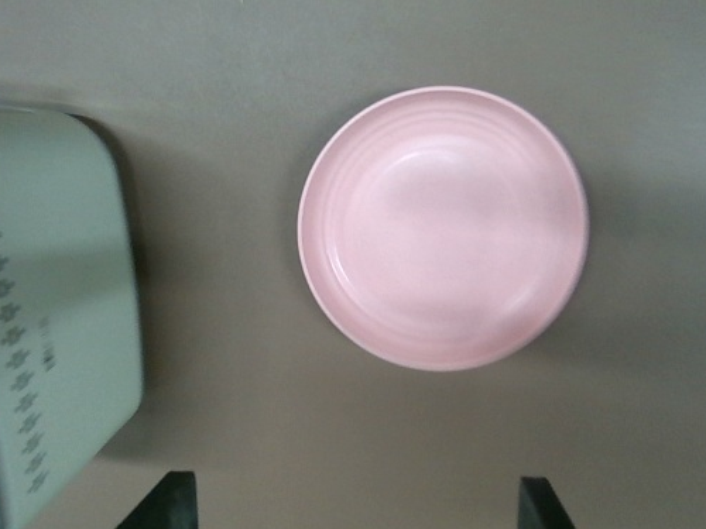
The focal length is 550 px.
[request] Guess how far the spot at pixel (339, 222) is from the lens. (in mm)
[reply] 399
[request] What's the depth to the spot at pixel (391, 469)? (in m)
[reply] 0.456
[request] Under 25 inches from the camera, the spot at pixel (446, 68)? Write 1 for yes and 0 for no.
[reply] 1
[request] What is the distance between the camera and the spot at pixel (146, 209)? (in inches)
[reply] 16.7
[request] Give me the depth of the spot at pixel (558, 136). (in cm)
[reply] 37.2
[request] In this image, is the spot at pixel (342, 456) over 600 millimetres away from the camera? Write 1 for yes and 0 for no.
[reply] 0
